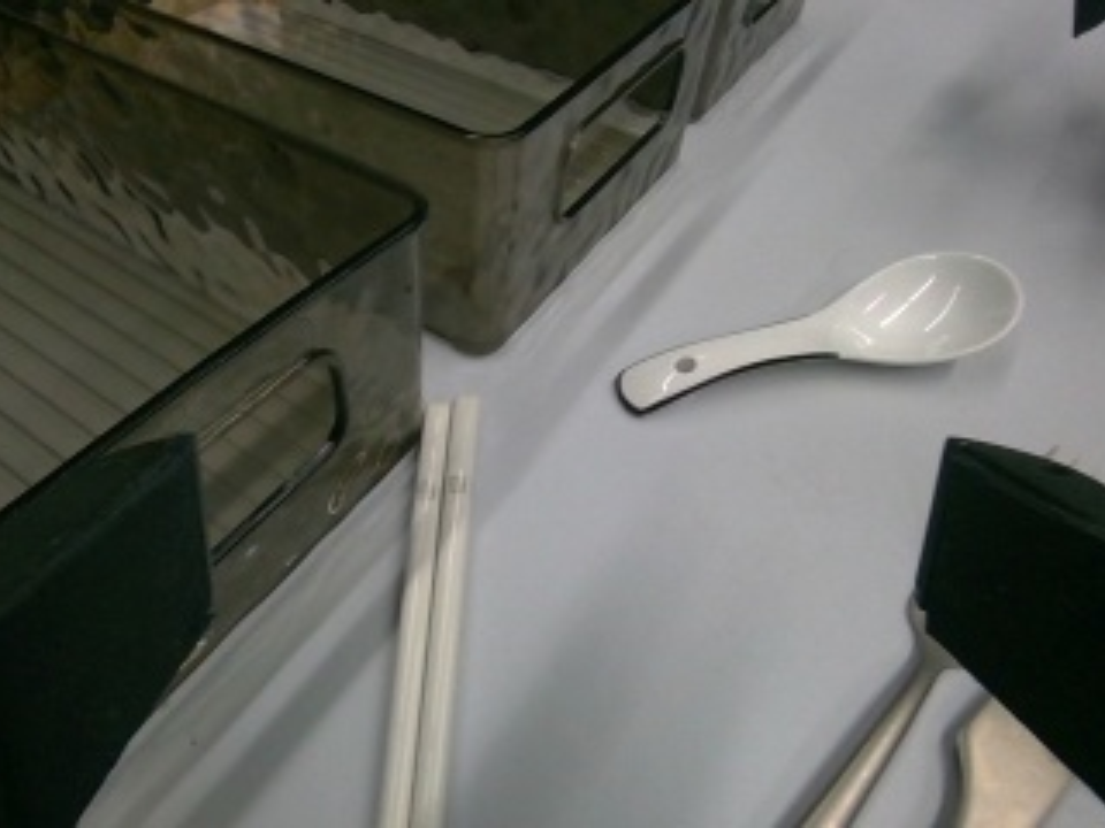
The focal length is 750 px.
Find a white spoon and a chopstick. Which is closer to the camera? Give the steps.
White spoon: pixel (930, 308), depth: about 24.3 cm
Chopstick: pixel (419, 743), depth: about 16.4 cm
Comparison: 16.4 < 24.3
Closer to the camera: chopstick
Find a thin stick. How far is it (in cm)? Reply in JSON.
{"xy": [440, 412], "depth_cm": 22.2}
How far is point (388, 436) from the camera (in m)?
0.197
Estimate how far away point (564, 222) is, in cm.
23.5
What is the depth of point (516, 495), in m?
0.207
